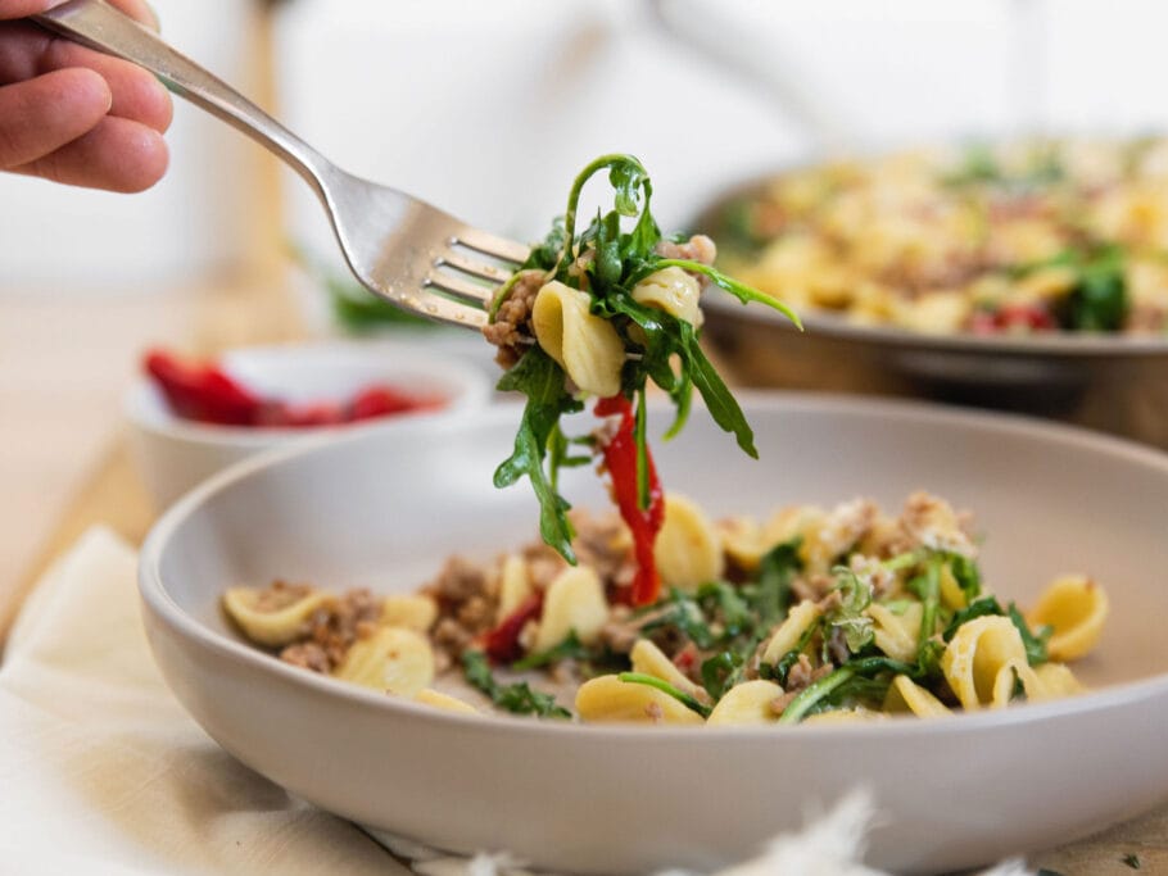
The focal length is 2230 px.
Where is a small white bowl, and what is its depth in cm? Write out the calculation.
Position in the image: (286, 381)
Endpoints: (128, 444), (479, 368)
Span in the image = sqrt((479 - 128)^2 + (444 - 368)^2) = 359 px
True span: about 10.2 cm
Depth = focal length * true span / span in the image = 2230 * 10.2 / 359 = 63.4 cm
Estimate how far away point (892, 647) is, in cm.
43.9
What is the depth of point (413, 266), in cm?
47.4
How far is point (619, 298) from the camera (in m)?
0.440
